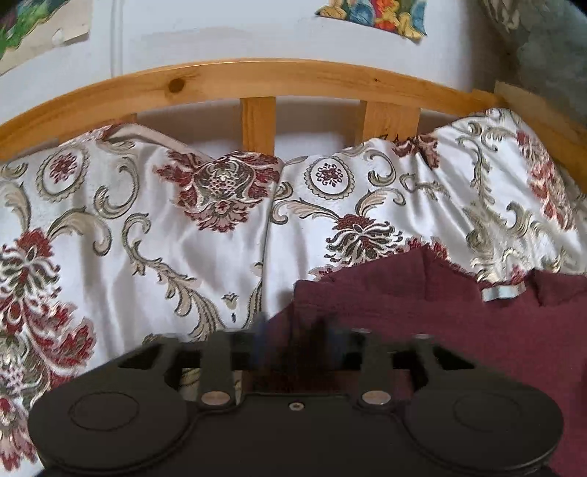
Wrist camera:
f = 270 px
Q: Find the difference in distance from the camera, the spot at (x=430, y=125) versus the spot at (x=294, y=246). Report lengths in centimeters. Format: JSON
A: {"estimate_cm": 18.0}
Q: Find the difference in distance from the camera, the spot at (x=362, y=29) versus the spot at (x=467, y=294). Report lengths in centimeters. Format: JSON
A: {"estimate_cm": 13.2}
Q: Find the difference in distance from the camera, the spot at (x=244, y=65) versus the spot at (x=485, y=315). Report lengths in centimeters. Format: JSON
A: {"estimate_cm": 8.1}
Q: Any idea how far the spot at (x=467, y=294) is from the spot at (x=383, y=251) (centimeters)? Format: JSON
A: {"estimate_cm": 9.0}
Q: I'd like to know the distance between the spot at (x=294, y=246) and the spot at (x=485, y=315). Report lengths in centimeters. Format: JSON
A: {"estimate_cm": 19.2}
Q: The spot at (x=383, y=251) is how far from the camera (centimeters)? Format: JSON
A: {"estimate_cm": 24.1}
